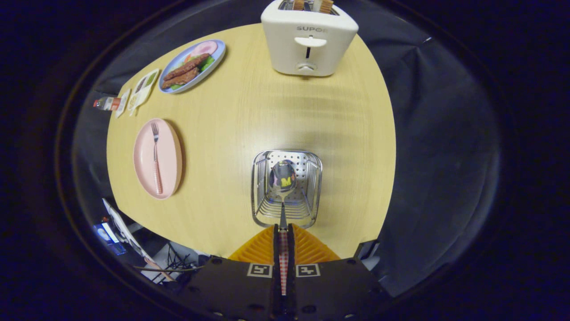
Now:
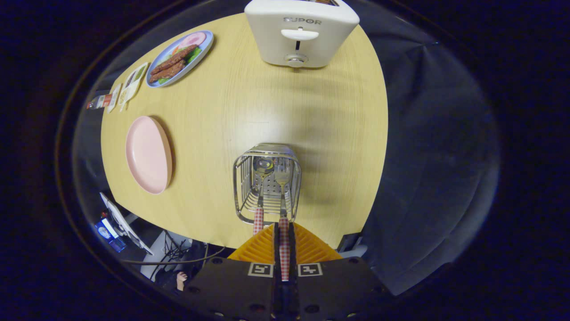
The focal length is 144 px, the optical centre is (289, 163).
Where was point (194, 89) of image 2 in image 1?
[208, 97]
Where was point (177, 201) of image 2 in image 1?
[184, 209]
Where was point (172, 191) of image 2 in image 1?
[179, 197]
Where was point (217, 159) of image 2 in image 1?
[230, 166]
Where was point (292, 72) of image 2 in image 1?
[302, 80]
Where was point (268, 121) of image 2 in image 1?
[281, 129]
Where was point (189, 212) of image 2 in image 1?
[196, 221]
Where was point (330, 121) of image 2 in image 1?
[340, 127]
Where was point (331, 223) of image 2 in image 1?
[348, 231]
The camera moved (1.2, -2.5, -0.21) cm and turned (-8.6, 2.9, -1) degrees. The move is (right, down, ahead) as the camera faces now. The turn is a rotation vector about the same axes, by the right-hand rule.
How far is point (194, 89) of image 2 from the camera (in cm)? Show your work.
Match in image 1: (208, 97)
Lens distortion: too large to triangulate
Depth by eye ≈ 20.6 cm
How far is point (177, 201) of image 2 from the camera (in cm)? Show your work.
Match in image 1: (184, 209)
Lens distortion: too large to triangulate
Depth by eye ≈ 26.4 cm
